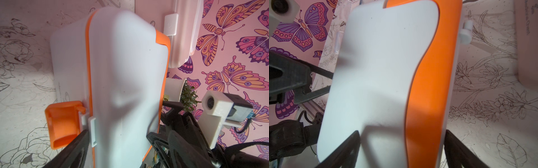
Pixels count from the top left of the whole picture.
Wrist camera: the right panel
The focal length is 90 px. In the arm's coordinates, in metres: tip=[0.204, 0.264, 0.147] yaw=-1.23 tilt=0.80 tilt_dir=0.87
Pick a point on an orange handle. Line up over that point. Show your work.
Orange handle: pixel (431, 72)
Where the gripper would land: (401, 136)
Offset right in the picture ≈ 0.035 m
Offset up in the picture ≈ 0.052 m
Picture right, in the arm's axes = (cos(yaw), sin(yaw)) = (cos(-1.23), sin(-1.23)) = (0.334, -0.942)
Picture up, in the arm's axes = (-sin(yaw), cos(yaw)) = (0.942, 0.334)
Move = offset right × picture right + offset up × picture up = 0.035 × (0.334, -0.942) + 0.052 × (0.942, 0.334) = (0.061, -0.016) m
New position = tip + move = (0.204, 0.264) + (0.061, -0.016) = (0.265, 0.248) m
Distance to move = √(0.061² + (-0.016)²) = 0.063 m
Already lined up (within 0.02 m)? 0.063 ≥ 0.02, so no
